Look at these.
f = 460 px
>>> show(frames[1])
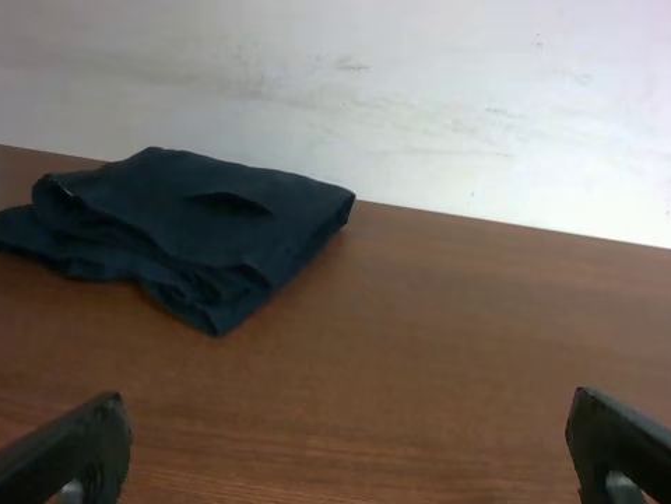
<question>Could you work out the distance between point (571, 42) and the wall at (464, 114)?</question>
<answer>Around 5.5 inches, point to point.</answer>
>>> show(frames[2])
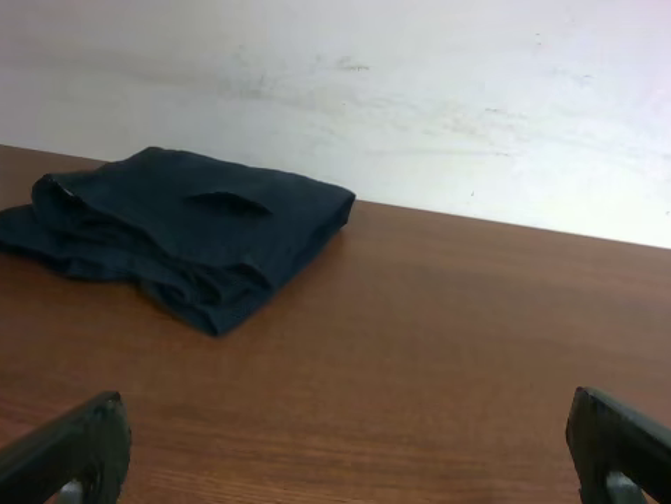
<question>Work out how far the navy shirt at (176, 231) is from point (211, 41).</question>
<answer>Somewhere around 10.7 inches.</answer>
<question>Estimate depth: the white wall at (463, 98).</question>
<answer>The camera is 21.6 inches from the white wall at (463, 98).</answer>
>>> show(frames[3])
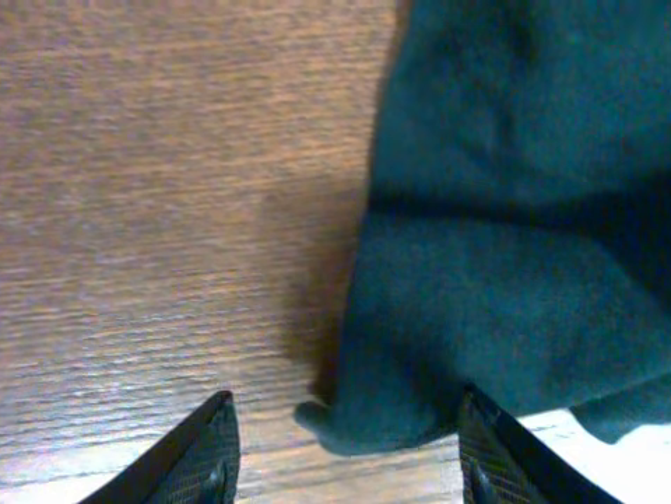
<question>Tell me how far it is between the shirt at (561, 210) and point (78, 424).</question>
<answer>Close to 5.2 inches.</answer>
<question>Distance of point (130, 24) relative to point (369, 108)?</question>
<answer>About 2.5 inches, straight-line.</answer>
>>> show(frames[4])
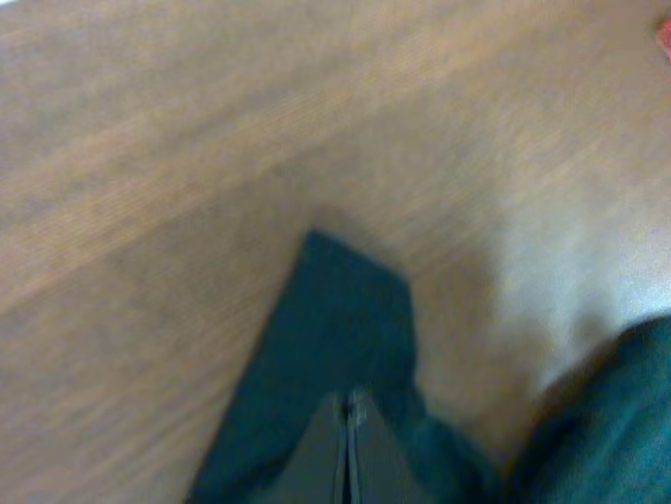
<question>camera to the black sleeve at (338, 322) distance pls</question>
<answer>The depth is 9.5 inches.</answer>
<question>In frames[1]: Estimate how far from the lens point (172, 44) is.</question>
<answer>It's roughly 22.0 inches from the lens.</answer>
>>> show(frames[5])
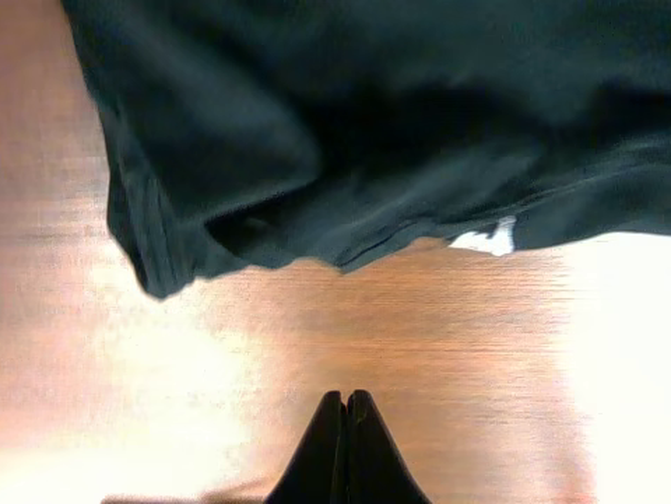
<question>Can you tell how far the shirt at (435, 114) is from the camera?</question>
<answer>It's roughly 4.4 inches from the lens.</answer>
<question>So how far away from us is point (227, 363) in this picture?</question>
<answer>Around 9.3 inches.</answer>
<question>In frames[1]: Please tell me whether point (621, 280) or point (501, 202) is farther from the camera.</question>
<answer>point (501, 202)</answer>
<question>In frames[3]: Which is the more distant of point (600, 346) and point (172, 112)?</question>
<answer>Point (172, 112) lies farther out.</answer>
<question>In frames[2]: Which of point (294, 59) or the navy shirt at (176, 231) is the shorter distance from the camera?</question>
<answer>The navy shirt at (176, 231) is the nearer one.</answer>
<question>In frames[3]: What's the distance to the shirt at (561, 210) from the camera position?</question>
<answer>About 4.2 inches.</answer>
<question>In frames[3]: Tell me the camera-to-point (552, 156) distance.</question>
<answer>Roughly 4.2 inches.</answer>
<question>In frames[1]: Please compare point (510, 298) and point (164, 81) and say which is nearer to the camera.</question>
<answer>Point (510, 298).</answer>
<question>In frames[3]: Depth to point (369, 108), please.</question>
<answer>I'd say 4.6 inches.</answer>
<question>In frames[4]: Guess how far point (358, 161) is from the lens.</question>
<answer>Looks like 10.5 inches.</answer>
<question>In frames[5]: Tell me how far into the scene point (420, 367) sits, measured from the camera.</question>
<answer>Roughly 8.7 inches from the viewpoint.</answer>
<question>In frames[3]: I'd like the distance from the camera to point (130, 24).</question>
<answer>4.6 inches, roughly.</answer>
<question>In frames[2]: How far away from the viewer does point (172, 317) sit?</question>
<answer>Point (172, 317) sits about 14.7 inches away.</answer>
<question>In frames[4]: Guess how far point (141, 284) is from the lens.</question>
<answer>That's 9.1 inches.</answer>
